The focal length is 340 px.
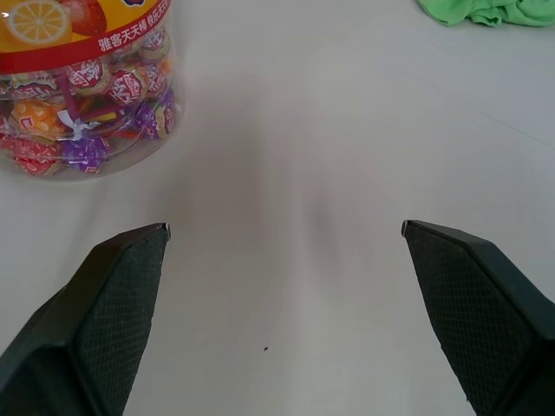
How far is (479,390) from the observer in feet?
0.218

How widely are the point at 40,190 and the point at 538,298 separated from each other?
0.800 ft

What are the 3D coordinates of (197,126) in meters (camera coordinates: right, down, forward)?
(-0.051, -0.056, 0.244)

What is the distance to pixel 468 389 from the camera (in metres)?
0.070

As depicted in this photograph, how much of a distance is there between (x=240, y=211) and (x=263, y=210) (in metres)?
0.014

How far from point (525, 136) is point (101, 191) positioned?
313 mm

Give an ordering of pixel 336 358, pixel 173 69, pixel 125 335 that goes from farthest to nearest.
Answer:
pixel 173 69, pixel 336 358, pixel 125 335

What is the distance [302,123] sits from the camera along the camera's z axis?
0.812 ft

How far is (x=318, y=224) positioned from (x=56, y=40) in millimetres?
156

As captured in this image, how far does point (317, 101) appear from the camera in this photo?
0.260 m

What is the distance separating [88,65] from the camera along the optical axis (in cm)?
15.8

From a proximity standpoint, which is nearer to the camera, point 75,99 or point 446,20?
point 75,99

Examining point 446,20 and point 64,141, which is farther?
point 446,20

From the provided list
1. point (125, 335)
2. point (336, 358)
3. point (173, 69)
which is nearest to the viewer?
point (125, 335)

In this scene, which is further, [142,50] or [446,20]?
[446,20]

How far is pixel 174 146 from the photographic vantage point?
0.769 ft

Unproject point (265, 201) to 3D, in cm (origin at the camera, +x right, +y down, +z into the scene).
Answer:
(-0.2, -0.2, 21.1)

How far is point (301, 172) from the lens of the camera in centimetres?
22.4

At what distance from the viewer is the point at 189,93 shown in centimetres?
26.1

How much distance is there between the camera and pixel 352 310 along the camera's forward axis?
0.568ft

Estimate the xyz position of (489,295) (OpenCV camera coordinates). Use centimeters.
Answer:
(4.2, 1.7, 6.4)

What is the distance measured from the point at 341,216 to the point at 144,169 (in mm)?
130

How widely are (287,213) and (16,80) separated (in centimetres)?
14.8
